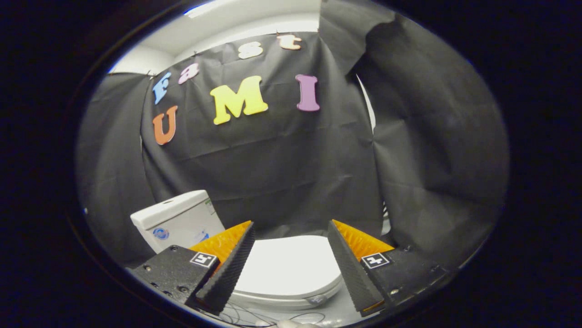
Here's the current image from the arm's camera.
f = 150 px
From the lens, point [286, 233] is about 1098mm away.
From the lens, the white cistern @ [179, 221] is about 330mm away.
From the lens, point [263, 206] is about 1052mm away.
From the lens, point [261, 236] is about 1085mm away.
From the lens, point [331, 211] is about 1032mm away.
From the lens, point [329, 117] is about 922mm away.
